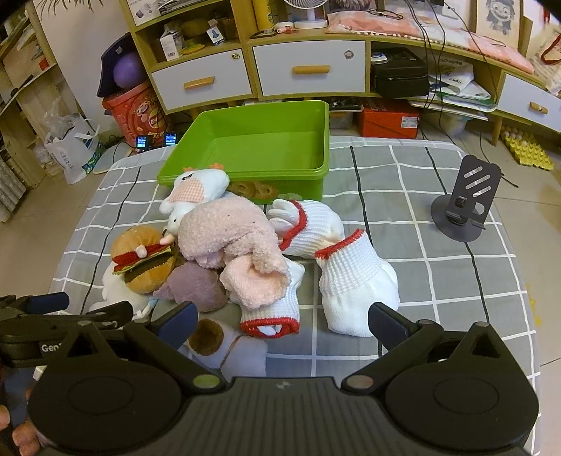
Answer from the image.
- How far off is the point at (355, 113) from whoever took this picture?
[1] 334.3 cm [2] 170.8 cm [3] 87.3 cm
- [3] 87.3 cm
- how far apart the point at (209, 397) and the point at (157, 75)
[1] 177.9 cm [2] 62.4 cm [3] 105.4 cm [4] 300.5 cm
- [3] 105.4 cm
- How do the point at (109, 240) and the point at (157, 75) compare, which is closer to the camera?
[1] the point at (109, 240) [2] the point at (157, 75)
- [1] the point at (109, 240)
